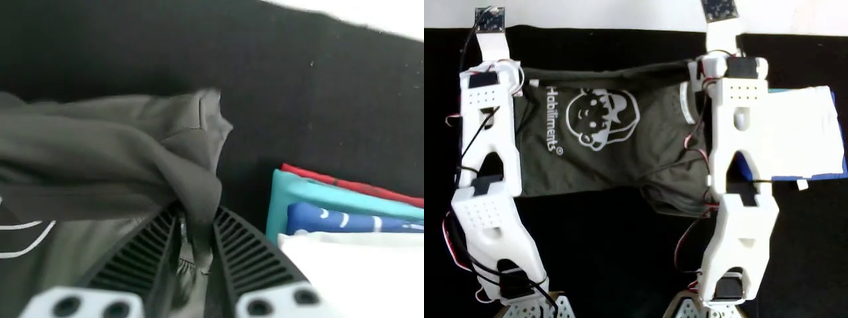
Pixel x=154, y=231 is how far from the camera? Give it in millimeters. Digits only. 109
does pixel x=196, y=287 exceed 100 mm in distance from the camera Yes
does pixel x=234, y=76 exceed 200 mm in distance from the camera Yes
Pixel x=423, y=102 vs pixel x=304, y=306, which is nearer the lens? pixel x=304, y=306
